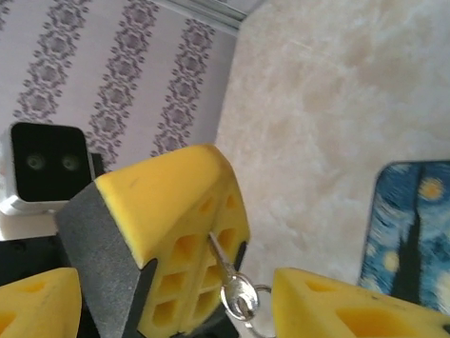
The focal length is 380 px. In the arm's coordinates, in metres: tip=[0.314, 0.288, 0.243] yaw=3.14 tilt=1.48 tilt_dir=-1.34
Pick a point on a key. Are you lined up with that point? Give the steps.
Key: pixel (244, 296)
Where the gripper would land, going straight down: right of the image
Gap right in the image ≈ -0.010 m
Gap up in the image ≈ 0.007 m
Image right, in the arm's axes = (cos(yaw), sin(yaw)) = (cos(3.14), sin(3.14)) = (-1.000, 0.002)
Image up, in the arm's axes = (-sin(yaw), cos(yaw)) = (-0.002, -1.000)
Move = gap right * image right + gap up * image up = -0.010 * (-1.000, 0.002) + 0.007 * (-0.002, -1.000) = (0.010, -0.007) m
New position = tip + move = (0.314, 0.288) + (0.010, -0.007) = (0.324, 0.281) m
Distance to move = sqrt(0.010^2 + (-0.007)^2) = 0.012 m
Lined up (within 0.02 m)? 0.012 < 0.02, so yes
